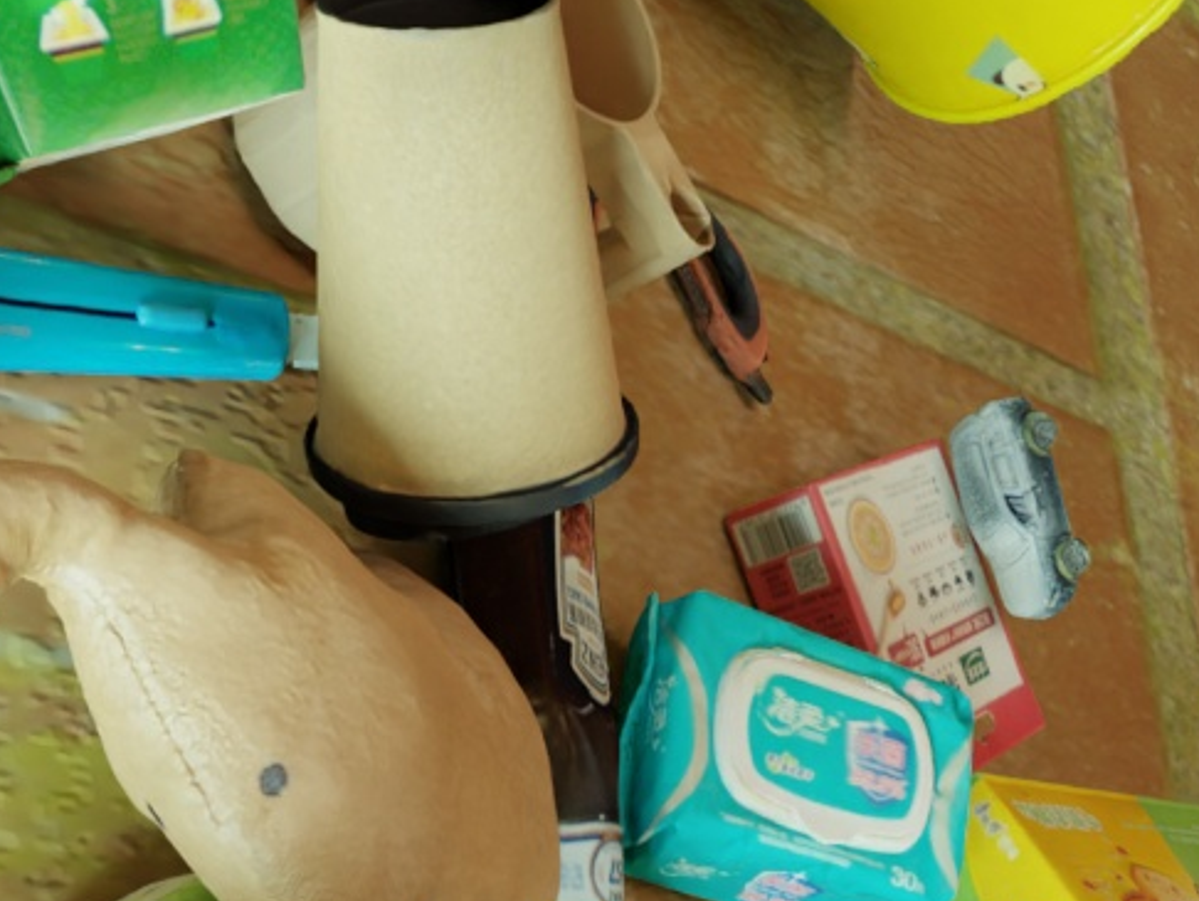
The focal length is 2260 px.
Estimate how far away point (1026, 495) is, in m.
0.885
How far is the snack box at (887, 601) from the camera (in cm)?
88.5
